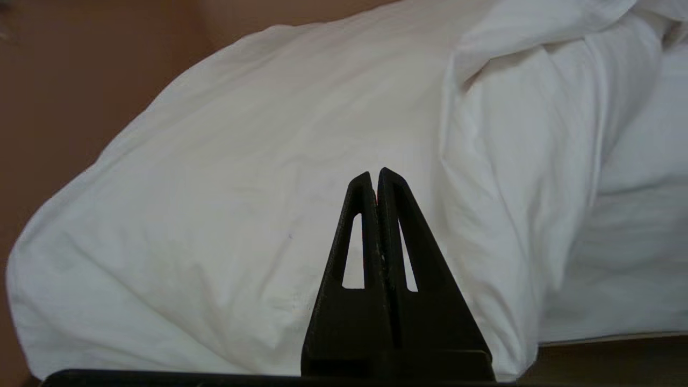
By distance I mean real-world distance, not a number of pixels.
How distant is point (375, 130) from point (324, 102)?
0.491ft

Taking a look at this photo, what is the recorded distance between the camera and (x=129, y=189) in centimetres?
49.1

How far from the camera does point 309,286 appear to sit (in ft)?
1.13

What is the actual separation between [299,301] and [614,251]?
1.191ft

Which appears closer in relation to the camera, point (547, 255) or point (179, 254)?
point (547, 255)

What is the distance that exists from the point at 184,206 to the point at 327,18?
7.712 ft

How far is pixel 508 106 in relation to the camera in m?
0.33

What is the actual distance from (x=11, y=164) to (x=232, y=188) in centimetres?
138.3

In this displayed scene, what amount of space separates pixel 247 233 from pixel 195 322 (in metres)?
0.12

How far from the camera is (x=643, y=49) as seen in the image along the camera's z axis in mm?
397

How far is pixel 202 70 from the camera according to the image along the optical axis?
840mm

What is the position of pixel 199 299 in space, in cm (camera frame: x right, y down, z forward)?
(-16.6, 11.6, 39.1)

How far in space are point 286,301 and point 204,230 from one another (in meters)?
0.14

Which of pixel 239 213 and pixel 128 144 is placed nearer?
pixel 239 213

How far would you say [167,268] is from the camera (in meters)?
0.41

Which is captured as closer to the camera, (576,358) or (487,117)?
(487,117)

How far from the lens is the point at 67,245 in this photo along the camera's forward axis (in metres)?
0.46

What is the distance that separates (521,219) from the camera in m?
0.26

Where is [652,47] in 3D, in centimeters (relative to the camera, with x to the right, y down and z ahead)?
(36.2, -17.5, 40.8)

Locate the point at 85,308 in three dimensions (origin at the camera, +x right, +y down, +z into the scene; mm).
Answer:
(-333, 144, 439)

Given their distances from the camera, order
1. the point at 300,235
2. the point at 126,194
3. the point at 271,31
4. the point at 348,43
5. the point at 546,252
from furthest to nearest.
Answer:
the point at 271,31 → the point at 348,43 → the point at 126,194 → the point at 300,235 → the point at 546,252

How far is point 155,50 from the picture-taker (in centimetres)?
202.9

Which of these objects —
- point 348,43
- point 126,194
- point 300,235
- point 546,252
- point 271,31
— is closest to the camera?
point 546,252
